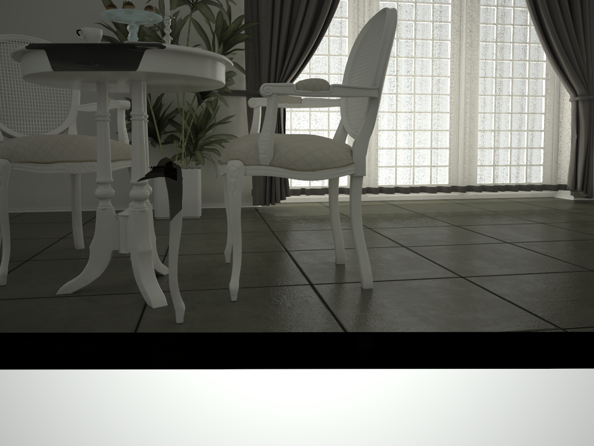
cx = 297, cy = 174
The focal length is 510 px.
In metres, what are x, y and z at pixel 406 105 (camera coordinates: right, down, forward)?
(0.95, -0.59, 4.43)

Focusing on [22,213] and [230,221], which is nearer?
[230,221]

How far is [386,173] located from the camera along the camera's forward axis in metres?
4.45

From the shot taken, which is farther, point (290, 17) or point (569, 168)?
point (569, 168)

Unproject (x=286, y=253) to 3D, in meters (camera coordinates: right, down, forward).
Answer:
(-0.05, 0.38, 2.49)

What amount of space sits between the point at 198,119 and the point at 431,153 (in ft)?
6.68

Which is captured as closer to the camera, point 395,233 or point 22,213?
point 395,233

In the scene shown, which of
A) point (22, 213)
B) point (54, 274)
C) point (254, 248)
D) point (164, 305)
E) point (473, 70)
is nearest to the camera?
point (164, 305)

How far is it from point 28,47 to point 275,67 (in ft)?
8.45

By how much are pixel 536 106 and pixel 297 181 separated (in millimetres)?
2340

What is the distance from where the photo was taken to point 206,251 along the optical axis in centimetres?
253

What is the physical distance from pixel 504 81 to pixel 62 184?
12.8 feet

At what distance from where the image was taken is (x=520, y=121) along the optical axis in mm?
4599

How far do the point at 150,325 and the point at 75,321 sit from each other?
239 millimetres

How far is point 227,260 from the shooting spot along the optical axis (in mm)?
2274

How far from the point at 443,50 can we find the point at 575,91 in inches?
47.9

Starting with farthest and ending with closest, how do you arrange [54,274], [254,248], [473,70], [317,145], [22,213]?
[473,70]
[22,213]
[254,248]
[54,274]
[317,145]

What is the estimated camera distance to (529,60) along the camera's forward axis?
465 centimetres

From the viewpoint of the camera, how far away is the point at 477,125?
4.60m

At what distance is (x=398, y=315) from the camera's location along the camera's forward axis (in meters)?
1.58

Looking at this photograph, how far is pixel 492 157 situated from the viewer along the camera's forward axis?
4589 mm

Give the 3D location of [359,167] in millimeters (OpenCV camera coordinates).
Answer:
(229, -25, 1861)

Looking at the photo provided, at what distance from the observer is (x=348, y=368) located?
1440 millimetres
